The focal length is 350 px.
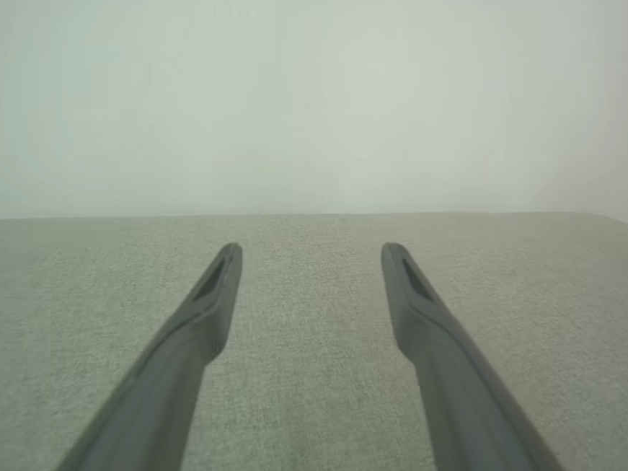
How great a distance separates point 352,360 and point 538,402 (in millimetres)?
109

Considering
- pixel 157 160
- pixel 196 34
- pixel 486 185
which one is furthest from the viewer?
pixel 486 185

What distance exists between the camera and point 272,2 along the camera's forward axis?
437 millimetres

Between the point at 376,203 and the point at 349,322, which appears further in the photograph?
the point at 376,203

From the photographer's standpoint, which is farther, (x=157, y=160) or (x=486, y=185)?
(x=486, y=185)

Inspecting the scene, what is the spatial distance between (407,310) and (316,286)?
0.183 metres

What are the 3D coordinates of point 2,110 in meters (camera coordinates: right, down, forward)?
(-0.382, -0.154, 0.409)

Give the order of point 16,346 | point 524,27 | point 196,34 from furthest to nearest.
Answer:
point 524,27 → point 196,34 → point 16,346

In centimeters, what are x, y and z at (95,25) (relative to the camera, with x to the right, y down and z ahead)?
(-25.5, -24.6, 39.8)

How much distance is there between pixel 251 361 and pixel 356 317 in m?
0.079

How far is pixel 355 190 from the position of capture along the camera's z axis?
1.935ft

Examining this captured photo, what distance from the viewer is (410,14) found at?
0.486 metres

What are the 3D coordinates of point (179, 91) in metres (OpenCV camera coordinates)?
(-0.175, -0.188, 0.454)

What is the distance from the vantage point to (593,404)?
0.653 feet

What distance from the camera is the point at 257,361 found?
0.193 m

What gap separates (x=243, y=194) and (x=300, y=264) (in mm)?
286

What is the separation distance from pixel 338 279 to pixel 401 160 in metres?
0.372

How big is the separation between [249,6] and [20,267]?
1.263 feet

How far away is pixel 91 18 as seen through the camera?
39.4 centimetres

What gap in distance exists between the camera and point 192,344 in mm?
73

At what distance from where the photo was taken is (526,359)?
0.222 meters

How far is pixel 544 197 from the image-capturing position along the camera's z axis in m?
0.709

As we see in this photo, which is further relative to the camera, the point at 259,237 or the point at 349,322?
the point at 259,237
